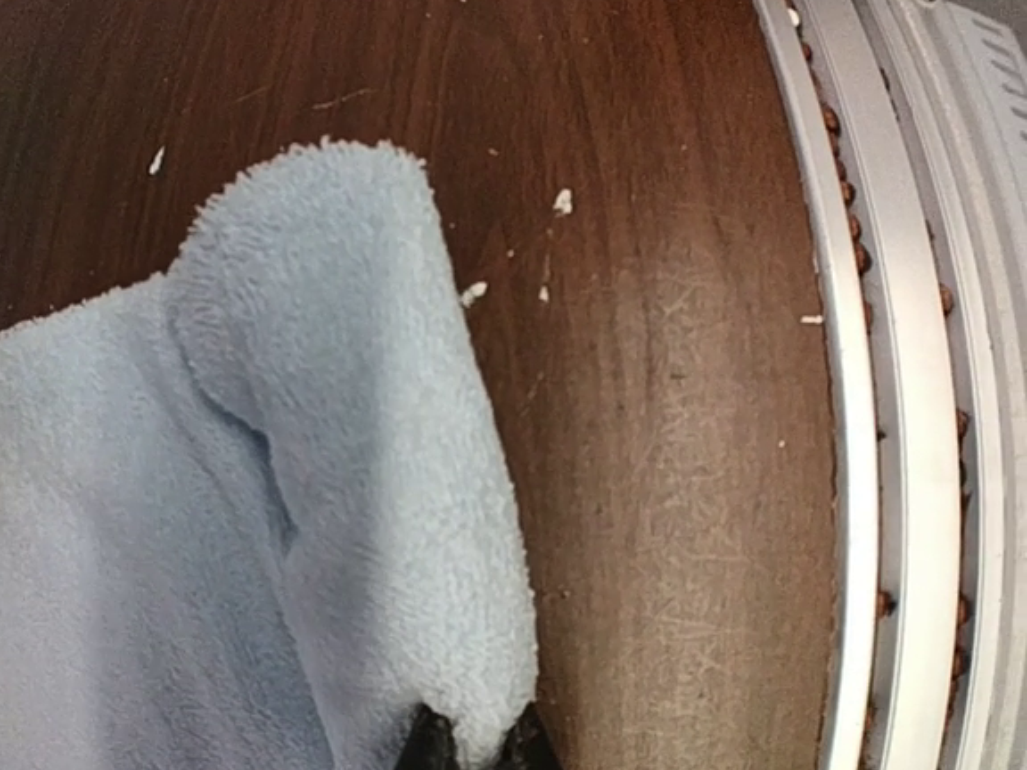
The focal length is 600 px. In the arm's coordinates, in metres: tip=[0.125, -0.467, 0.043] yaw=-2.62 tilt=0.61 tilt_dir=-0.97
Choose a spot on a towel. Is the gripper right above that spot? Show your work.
Towel: at (248, 551)
Going straight down, the gripper lands at: (478, 730)
Error right in the picture: about -0.050 m
Error up in the picture: about 0.029 m
Picture right, in the arm's axes = (cos(yaw), sin(yaw)) = (cos(-2.62), sin(-2.62)) = (-0.867, -0.498)
Picture up, in the arm's axes = (-sin(yaw), cos(yaw)) = (0.498, -0.867)
Move = error right * picture right + error up * picture up = -0.050 * (-0.867, -0.498) + 0.029 * (0.498, -0.867) = (0.058, 0.000) m
Goal = tip + move = (0.125, -0.467) + (0.058, 0.000) = (0.183, -0.467) m
Length of the move = sqrt(0.058^2 + 0.000^2) = 0.058 m
Lined up (within 0.02 m)? 0.058 >= 0.02, so no
